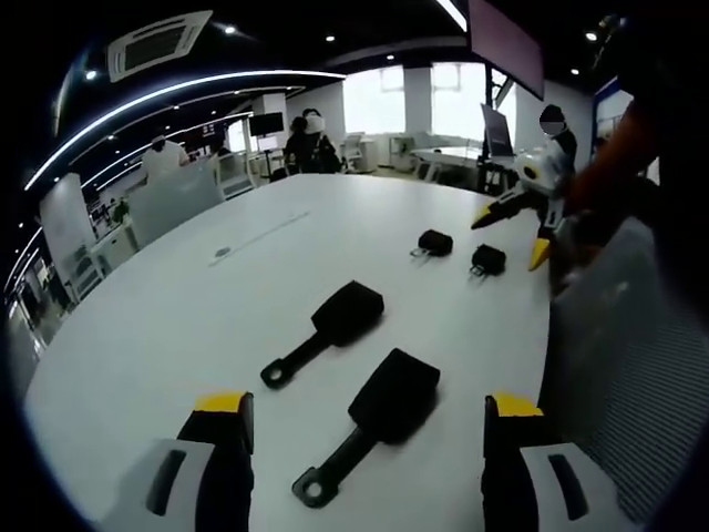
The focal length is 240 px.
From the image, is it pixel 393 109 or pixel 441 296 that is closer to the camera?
pixel 441 296

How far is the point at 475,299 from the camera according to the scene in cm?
28.3

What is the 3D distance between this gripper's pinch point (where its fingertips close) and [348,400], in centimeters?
9.1

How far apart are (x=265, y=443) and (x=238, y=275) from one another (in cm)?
28.7

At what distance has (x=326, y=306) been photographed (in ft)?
0.834

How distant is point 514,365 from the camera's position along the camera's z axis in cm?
19.9

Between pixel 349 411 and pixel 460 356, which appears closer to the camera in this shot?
pixel 349 411

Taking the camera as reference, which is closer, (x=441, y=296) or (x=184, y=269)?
(x=441, y=296)

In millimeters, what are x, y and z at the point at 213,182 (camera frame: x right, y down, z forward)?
(-720, -479, 879)

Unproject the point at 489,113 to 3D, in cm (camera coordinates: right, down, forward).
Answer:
(47.9, -64.4, 62.6)

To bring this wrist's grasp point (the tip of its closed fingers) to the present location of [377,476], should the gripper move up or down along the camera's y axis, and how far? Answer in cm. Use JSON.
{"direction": "down", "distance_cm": 9.0}

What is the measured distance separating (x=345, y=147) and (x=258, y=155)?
1.594m

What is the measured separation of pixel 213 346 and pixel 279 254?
0.700 feet

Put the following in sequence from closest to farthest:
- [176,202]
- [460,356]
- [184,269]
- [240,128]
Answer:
1. [460,356]
2. [184,269]
3. [176,202]
4. [240,128]

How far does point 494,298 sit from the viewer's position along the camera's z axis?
280 millimetres

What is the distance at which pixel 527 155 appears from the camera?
0.237 meters

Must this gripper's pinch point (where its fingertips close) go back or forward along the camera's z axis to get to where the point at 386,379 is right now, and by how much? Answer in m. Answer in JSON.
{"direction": "forward", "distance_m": 0.061}

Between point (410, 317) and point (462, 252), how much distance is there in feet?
0.598

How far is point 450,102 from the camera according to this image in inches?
124.50

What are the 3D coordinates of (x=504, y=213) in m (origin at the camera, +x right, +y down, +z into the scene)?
(0.222, -0.109, 0.310)

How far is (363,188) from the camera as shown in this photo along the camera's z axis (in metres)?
0.721

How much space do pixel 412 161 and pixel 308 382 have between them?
14.389 feet

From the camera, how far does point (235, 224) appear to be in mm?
568

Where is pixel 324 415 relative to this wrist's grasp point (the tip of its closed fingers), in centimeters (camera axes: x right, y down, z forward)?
(-3.8, 5.8, 6.5)

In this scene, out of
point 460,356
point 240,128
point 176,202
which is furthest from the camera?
point 240,128

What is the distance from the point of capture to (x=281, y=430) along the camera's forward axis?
167mm

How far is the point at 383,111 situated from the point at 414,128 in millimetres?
814
